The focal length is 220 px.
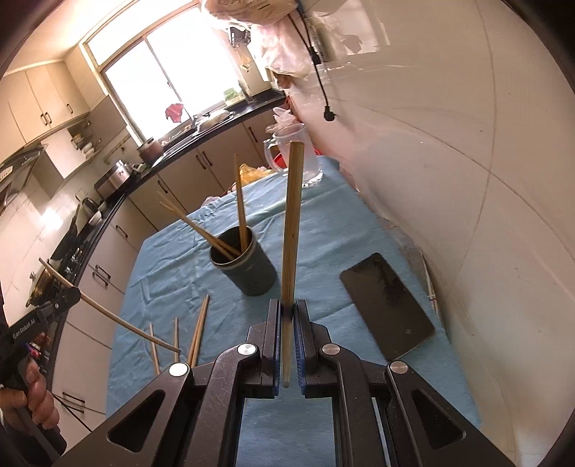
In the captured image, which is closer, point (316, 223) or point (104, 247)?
point (316, 223)

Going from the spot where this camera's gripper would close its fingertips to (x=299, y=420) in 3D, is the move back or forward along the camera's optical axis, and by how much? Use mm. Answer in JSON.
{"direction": "forward", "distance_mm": 88}

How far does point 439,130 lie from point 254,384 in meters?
0.37

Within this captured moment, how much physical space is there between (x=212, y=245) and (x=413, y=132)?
40.1cm

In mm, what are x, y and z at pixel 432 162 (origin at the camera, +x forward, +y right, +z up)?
(288, 252, 144)

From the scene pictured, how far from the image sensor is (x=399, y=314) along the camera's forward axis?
257mm

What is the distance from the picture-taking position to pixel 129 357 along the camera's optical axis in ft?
1.23

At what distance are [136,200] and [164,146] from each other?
2.034ft

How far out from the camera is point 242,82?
4.771ft

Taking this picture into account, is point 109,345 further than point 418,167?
Yes

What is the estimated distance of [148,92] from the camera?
1.37 m

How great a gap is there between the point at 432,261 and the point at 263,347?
49.5cm

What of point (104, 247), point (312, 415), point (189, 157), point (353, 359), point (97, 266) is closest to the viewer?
point (353, 359)

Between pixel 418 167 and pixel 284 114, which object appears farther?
pixel 284 114

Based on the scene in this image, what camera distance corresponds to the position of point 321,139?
952mm

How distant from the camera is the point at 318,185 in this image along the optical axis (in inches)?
20.64

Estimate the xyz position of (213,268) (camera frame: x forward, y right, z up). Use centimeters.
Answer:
(46.9, -15.4, -4.4)

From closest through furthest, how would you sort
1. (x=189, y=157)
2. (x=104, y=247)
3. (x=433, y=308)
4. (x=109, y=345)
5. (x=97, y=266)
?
(x=433, y=308) < (x=109, y=345) < (x=97, y=266) < (x=104, y=247) < (x=189, y=157)

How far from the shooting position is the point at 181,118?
4.809ft

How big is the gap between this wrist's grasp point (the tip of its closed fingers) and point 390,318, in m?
0.20

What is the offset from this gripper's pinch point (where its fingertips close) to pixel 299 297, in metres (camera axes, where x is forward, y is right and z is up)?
(0.216, 0.025, -0.042)

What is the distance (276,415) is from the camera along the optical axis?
0.757 ft

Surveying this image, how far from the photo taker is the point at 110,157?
1570 mm

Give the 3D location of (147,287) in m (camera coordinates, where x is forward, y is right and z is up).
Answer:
(0.520, -0.375, -0.108)

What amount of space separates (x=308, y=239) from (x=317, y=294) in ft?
0.40

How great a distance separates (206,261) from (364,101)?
0.53 meters

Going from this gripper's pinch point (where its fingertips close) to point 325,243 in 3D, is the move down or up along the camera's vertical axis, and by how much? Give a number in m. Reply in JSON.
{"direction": "up", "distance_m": 0.046}
